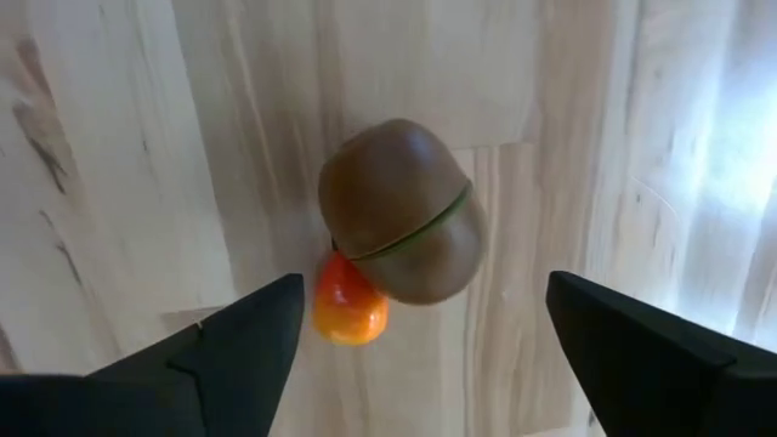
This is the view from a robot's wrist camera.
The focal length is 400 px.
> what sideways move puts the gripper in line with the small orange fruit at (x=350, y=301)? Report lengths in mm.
28 millimeters left
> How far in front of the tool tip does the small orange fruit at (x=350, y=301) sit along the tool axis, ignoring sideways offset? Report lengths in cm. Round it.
3 centimeters
